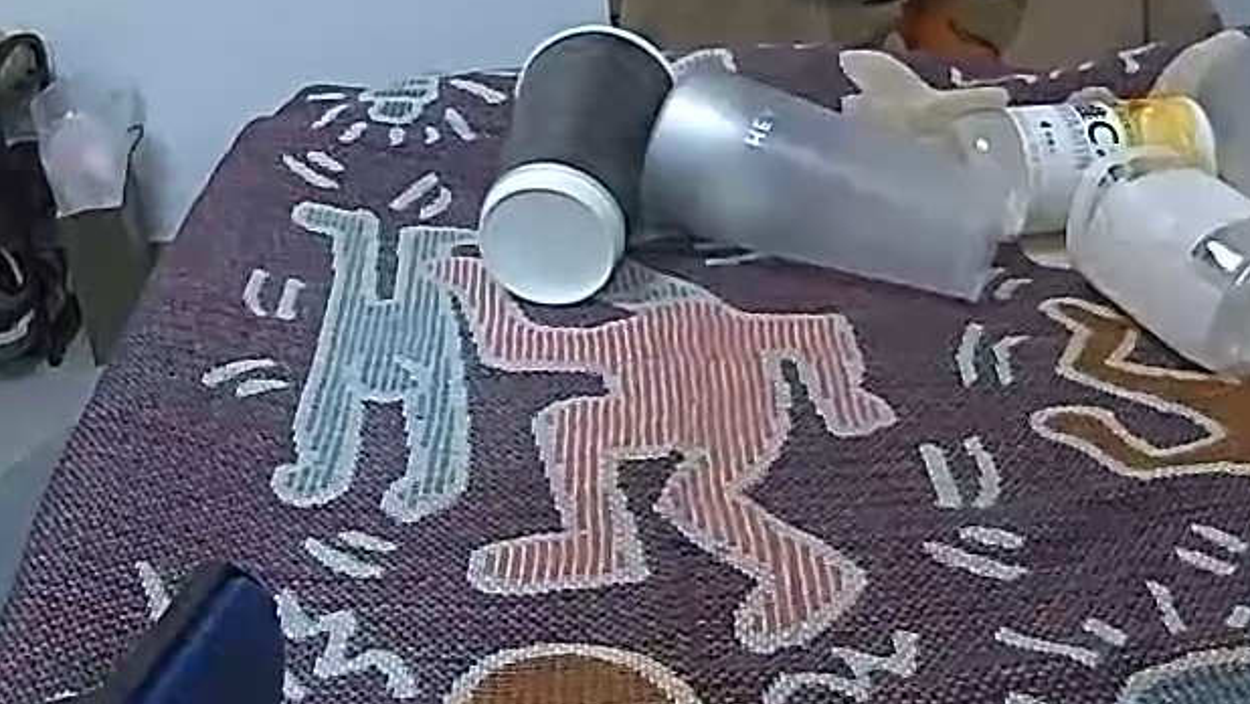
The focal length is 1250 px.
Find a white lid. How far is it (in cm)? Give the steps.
Position in the image: (555, 233)
Edge pixels: (485, 200), (616, 266)
Span in the image = sqrt((616 - 485)**2 + (266 - 200)**2) = 147 px
Real span ~ 6.2 cm
Distance = focal length * real span / span in the image = 1250 * 6.2 / 147 = 52.7 cm
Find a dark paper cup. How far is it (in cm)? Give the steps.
Position in the image: (589, 98)
Edge pixels: (503, 145), (640, 183)
Span in the image = sqrt((640 - 503)**2 + (183 - 145)**2) = 142 px
Real span ~ 6.4 cm
Distance = focal length * real span / span in the image = 1250 * 6.4 / 142 = 56.3 cm
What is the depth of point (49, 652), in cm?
30.8
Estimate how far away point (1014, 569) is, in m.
0.390
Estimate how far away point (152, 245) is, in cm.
194.6
